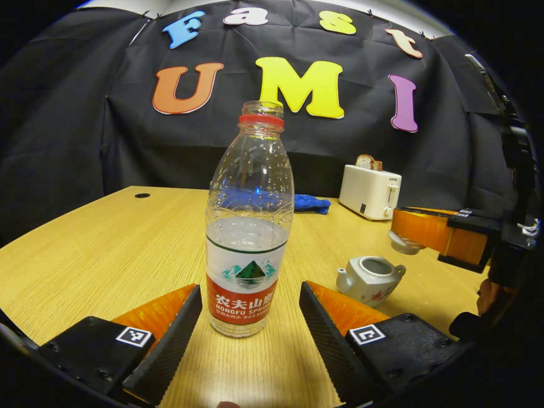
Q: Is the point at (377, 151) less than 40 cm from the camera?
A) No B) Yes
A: A
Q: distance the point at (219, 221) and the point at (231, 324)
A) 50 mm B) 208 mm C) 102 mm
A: C
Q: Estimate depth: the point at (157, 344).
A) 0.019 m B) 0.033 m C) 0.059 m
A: C
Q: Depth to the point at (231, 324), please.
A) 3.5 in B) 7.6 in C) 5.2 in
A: C
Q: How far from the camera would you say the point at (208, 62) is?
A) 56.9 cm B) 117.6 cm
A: A
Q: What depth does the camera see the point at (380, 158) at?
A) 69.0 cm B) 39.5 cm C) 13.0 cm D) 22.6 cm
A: A
